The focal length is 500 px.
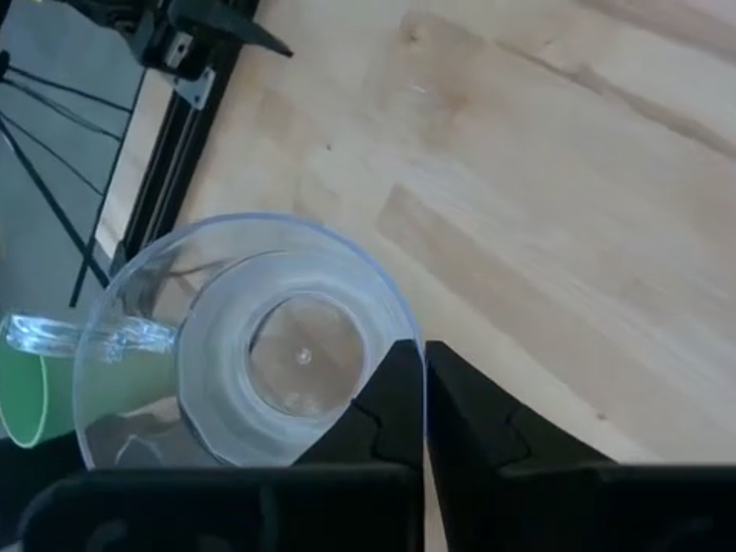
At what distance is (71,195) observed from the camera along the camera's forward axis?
2.81 metres

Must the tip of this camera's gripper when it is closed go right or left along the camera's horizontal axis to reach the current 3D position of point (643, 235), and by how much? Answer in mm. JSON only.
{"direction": "right", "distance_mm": 178}

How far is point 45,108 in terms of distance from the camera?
3.01m

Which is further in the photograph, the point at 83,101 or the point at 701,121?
the point at 83,101

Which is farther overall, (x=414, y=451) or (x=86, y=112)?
(x=86, y=112)

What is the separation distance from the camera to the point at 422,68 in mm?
445

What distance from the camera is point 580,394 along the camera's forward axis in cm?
36.4

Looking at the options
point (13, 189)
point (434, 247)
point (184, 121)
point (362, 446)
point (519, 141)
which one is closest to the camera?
point (362, 446)

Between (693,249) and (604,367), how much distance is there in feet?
0.33

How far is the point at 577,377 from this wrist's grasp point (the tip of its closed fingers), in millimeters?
299

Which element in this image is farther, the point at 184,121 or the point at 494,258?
the point at 184,121

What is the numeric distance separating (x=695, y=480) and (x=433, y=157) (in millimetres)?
423

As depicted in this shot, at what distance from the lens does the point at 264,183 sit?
1.876 ft

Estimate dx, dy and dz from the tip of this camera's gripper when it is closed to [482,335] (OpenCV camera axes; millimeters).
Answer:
(83, 29, 303)

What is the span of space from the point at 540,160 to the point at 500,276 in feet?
0.31

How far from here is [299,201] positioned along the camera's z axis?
0.54 metres

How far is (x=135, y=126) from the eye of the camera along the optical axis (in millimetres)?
724

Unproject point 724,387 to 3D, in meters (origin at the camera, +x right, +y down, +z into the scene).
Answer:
(0.228, 0.071, 0.310)

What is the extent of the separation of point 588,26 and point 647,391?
0.870 ft

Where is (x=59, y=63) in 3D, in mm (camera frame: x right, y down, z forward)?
(-1810, -1243, 2919)

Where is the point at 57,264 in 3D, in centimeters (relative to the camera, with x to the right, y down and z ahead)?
(-180.4, -6.6, 289.1)

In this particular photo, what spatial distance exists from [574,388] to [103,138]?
2.81 meters

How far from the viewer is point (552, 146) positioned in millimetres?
375

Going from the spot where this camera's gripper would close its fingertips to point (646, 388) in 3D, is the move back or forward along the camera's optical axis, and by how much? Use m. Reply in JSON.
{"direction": "forward", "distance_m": 0.228}

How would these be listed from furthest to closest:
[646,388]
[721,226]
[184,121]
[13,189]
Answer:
[13,189]
[184,121]
[646,388]
[721,226]

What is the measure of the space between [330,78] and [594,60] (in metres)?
0.26

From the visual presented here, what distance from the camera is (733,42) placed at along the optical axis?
305 mm
